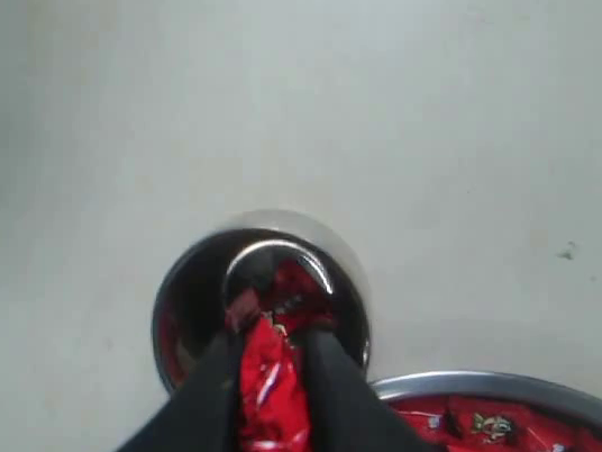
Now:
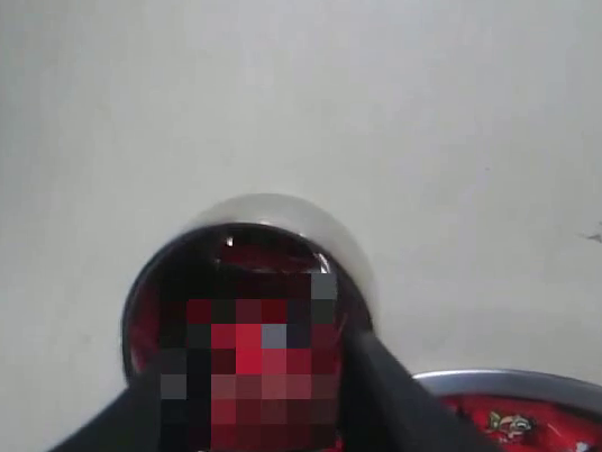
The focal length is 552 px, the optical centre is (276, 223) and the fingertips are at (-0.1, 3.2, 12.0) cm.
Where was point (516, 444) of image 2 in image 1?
[498, 445]
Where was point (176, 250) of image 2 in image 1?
[198, 254]
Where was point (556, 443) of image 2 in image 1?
[535, 444]
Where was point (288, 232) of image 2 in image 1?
[293, 236]
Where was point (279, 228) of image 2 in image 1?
[286, 233]
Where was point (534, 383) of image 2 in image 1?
[511, 385]
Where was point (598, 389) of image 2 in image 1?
[567, 390]
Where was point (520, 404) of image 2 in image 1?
[501, 405]
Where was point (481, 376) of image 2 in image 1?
[463, 377]
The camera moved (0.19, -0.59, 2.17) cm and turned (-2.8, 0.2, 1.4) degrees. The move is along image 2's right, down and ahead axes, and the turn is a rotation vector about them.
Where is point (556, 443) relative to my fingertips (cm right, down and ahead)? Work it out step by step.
In image 1: (535, 444)
Lens distortion: small
Without the rotation = (535, 444) rotated by (2.8, -0.2, -1.4) degrees = (533, 407)
Disparity in y = 407 − 443 = -36 px
Pixels from centre = 407 − 223 = 184 px
Depth = (focal length × move down − pixels from centre × move ahead) ÷ disparity = (552 × (-0.59) − 184 × 2.17) ÷ (-36) = (-325.68 − 399.28) ÷ (-36) = -724.96 ÷ (-36) = 20.1 cm
Right of the camera = (x − centre x) × depth ÷ focal length = (556 − 276) × 20.1 ÷ 552 = 10.2 cm
Down from the camera = (y − centre y) × depth ÷ focal length = (443 − 223) × 20.1 ÷ 552 = 8.0 cm
From the fingertips = (right, down, depth) − fingertips = (10.2, 8.0, 20.1) − (-0.1, 3.2, 12.0) = (10.3, 4.8, 8.1) cm
Between the fingers? no
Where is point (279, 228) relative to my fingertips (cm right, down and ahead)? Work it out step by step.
In image 1: (286, 233)
Lens distortion: small
Without the rotation = (286, 233) rotated by (2.8, -0.2, -1.4) degrees = (284, 206)
Disparity in y = 206 − 228 = -22 px
Pixels from centre = 206 − 223 = -17 px
Depth = (focal length × move down − pixels from centre × move ahead) ÷ disparity = (552 × (-0.59) − (-17) × 2.17) ÷ (-22) = (-325.68 − (-36.89)) ÷ (-22) = -288.79 ÷ (-22) = 13.1 cm
Right of the camera = (x − centre x) × depth ÷ focal length = (279 − 276) × 13.1 ÷ 552 = 0.1 cm
Down from the camera = (y − centre y) × depth ÷ focal length = (228 − 223) × 13.1 ÷ 552 = 0.1 cm
From the fingertips = (right, down, depth) − fingertips = (0.1, 0.1, 13.1) − (-0.1, 3.2, 12.0) = (0.2, -3.1, 1.1) cm
Between the fingers? no
